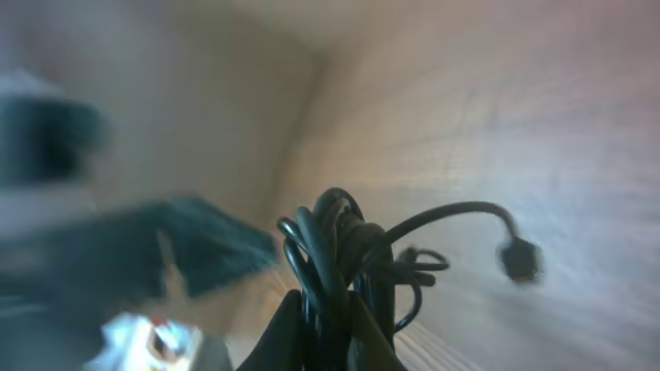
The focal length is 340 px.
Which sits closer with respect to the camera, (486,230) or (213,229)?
(213,229)

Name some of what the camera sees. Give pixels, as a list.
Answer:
- cables [335, 253]

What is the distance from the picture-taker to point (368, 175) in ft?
1.458

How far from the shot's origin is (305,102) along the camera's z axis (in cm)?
87.0

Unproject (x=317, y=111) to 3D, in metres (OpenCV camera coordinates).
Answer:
(-0.022, -0.164, 0.755)

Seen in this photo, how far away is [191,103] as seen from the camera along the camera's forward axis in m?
0.804

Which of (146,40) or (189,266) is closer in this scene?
(189,266)

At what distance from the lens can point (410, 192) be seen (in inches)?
13.77

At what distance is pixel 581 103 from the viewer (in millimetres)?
219

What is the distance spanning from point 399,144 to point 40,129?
0.334 m

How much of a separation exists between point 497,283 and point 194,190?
2.368 feet

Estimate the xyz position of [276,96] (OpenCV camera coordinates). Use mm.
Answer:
(-131, -232, 878)

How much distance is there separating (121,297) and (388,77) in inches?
16.81

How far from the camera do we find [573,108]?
8.75 inches

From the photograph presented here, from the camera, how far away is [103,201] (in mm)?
739

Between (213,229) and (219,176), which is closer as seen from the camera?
(213,229)

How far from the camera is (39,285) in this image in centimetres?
15.1

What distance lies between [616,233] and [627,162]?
4.1 centimetres
